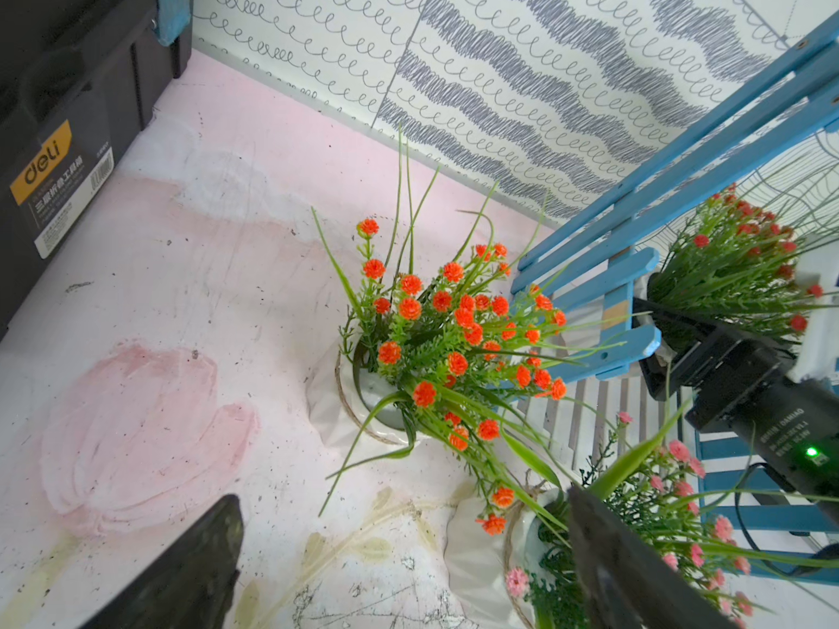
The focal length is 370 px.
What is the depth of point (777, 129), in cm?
21.1
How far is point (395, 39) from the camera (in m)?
0.37
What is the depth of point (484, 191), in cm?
50.8
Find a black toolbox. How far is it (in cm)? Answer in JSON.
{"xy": [31, 79], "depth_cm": 16.7}
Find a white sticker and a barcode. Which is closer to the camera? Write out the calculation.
White sticker: at (53, 233), depth: about 22.3 cm
Barcode: at (104, 168), depth: about 25.6 cm
Compare the depths: 22.3 < 25.6
Closer: white sticker
